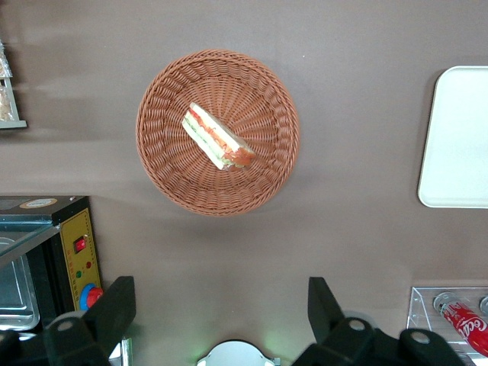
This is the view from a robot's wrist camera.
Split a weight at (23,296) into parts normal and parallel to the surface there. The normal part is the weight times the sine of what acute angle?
roughly 80 deg
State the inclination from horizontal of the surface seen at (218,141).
roughly 43 deg
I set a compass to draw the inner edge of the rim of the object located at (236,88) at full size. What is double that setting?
roughly 27.4cm
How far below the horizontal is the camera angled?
roughly 76 deg
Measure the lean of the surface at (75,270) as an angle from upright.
roughly 1 deg
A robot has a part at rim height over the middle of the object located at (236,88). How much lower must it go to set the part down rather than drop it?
roughly 4.1cm
